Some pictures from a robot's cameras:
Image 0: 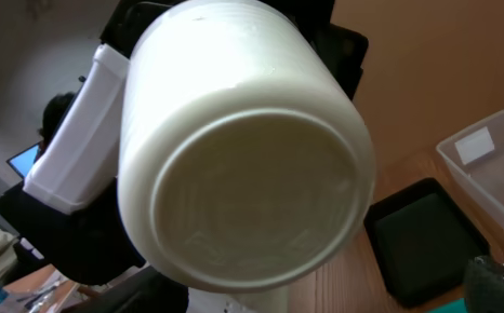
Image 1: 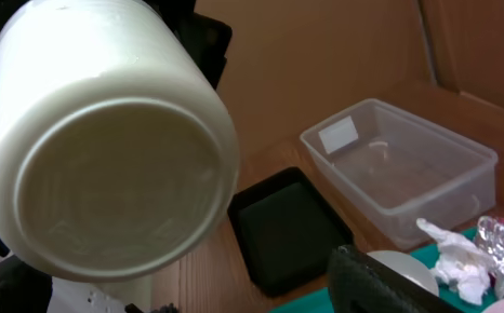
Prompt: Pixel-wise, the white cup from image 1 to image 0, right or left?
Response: Right.

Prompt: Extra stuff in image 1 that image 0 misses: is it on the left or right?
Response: Right.

